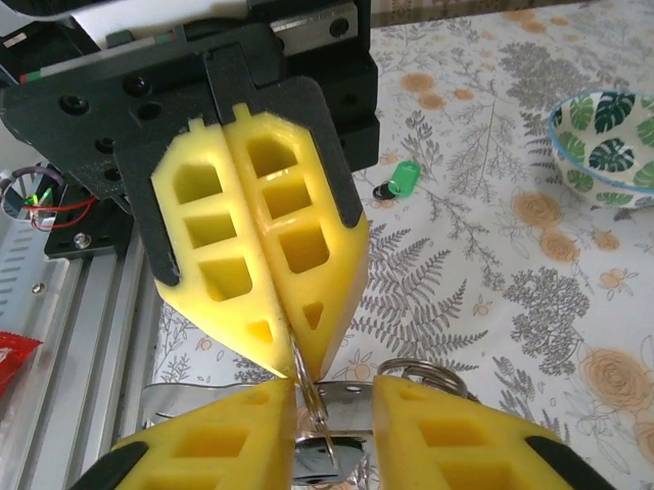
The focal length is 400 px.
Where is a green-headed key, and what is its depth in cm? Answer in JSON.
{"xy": [407, 176], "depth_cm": 36.9}
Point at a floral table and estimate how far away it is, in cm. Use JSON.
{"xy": [480, 255], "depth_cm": 32.0}
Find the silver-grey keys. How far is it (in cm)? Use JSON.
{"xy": [311, 396], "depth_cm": 9.3}
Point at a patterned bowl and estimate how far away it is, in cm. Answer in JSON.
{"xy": [603, 143], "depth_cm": 36.3}
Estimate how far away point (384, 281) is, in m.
0.312
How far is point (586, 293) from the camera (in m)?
0.294
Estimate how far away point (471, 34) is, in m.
0.528
